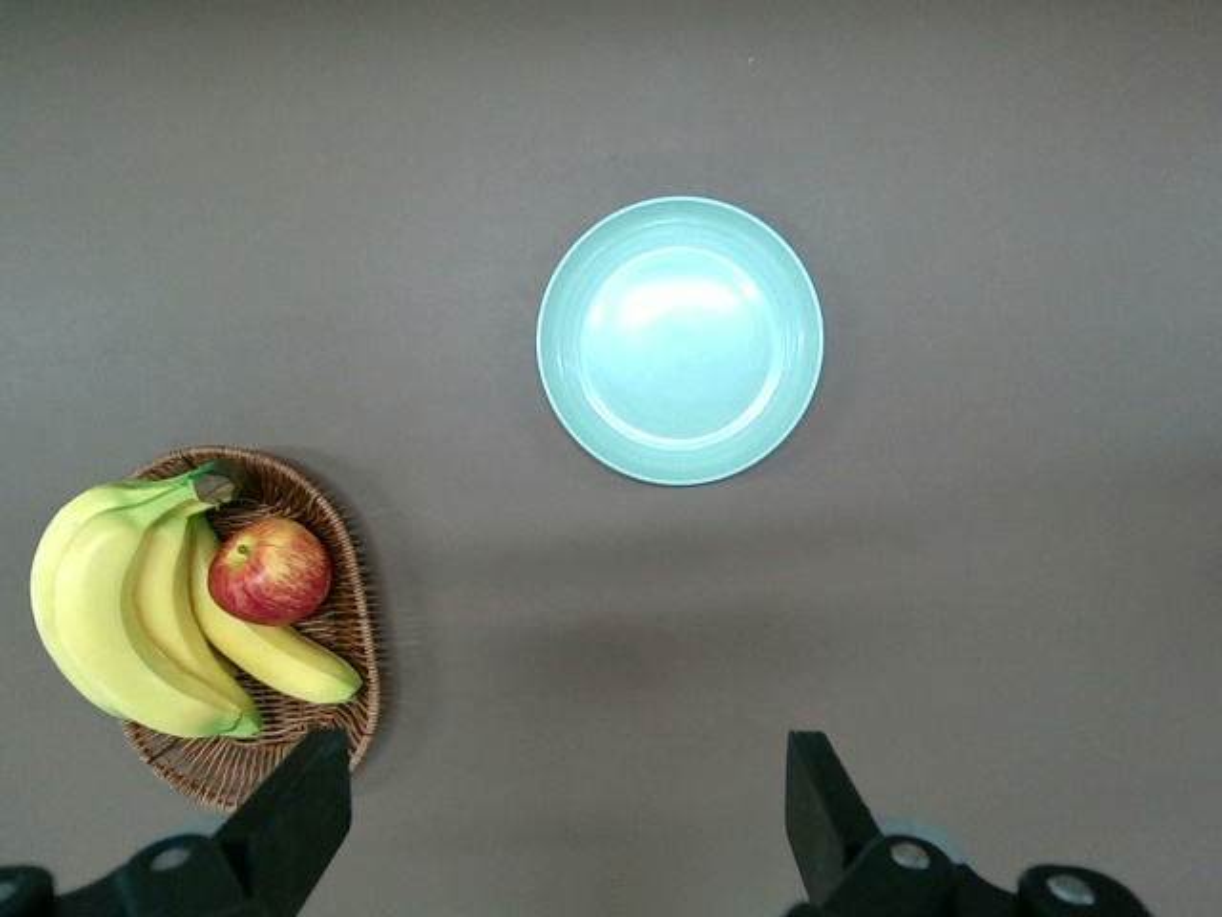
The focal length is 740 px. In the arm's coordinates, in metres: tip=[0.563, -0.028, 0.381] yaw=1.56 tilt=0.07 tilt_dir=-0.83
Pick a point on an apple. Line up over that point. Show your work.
Apple: at (270, 574)
Spot straight below the gripper: (630, 479)
Offset right in the picture ≈ -0.238 m
Offset up in the picture ≈ -0.050 m
Picture right, in the arm's axes = (cos(yaw), sin(yaw)) = (cos(1.56), sin(1.56)) = (0.011, 1.000)
Picture up, in the arm's axes = (-sin(yaw), cos(yaw)) = (-1.000, 0.011)
Move = offset right * picture right + offset up * picture up = -0.238 * (0.011, 1.000) + (-0.050) * (-1.000, 0.011) = (0.047, -0.239) m
Goal = tip + move = (0.563, -0.028) + (0.047, -0.239) = (0.610, -0.267) m
Distance to move = sqrt(0.047^2 + (-0.239)^2) = 0.244 m
Lined up before moving (within 0.02 m)? 0.244 >= 0.02, so no
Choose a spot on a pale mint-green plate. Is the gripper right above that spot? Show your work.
Pale mint-green plate: at (680, 323)
Spot straight below the gripper: (630, 479)
Offset right in the picture ≈ 0.038 m
Offset up in the picture ≈ 0.112 m
Picture right, in the arm's axes = (cos(yaw), sin(yaw)) = (cos(1.56), sin(1.56)) = (0.011, 1.000)
Picture up, in the arm's axes = (-sin(yaw), cos(yaw)) = (-1.000, 0.011)
Move = offset right * picture right + offset up * picture up = 0.038 * (0.011, 1.000) + 0.112 * (-1.000, 0.011) = (-0.112, 0.039) m
Goal = tip + move = (0.563, -0.028) + (-0.112, 0.039) = (0.451, 0.011) m
Distance to move = sqrt((-0.112)^2 + 0.039^2) = 0.119 m
Lined up (within 0.02 m)? 0.119 >= 0.02, so no
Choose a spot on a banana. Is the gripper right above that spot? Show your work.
Banana: at (277, 658)
Spot straight below the gripper: (630, 479)
Offset right in the picture ≈ -0.252 m
Offset up in the picture ≈ -0.119 m
Picture right, in the arm's axes = (cos(yaw), sin(yaw)) = (cos(1.56), sin(1.56)) = (0.011, 1.000)
Picture up, in the arm's axes = (-sin(yaw), cos(yaw)) = (-1.000, 0.011)
Move = offset right * picture right + offset up * picture up = -0.252 * (0.011, 1.000) + (-0.119) * (-1.000, 0.011) = (0.116, -0.253) m
Goal = tip + move = (0.563, -0.028) + (0.116, -0.253) = (0.679, -0.281) m
Distance to move = sqrt(0.116^2 + (-0.253)^2) = 0.278 m
Lined up (within 0.02 m)? 0.278 >= 0.02, so no
